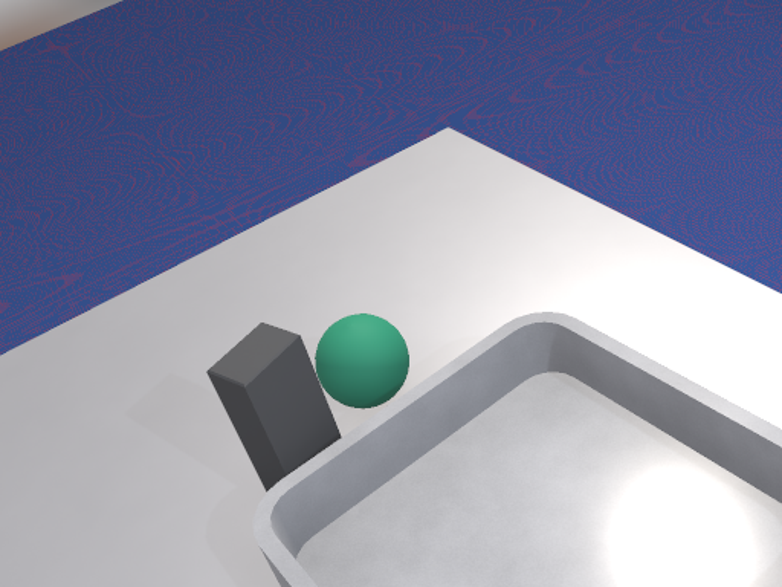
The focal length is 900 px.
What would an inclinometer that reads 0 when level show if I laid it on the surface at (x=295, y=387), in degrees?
About 90 deg
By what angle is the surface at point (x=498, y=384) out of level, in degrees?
About 90 deg
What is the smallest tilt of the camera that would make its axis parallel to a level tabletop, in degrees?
About 35 deg
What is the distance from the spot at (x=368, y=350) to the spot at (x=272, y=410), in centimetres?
About 7.2 centimeters
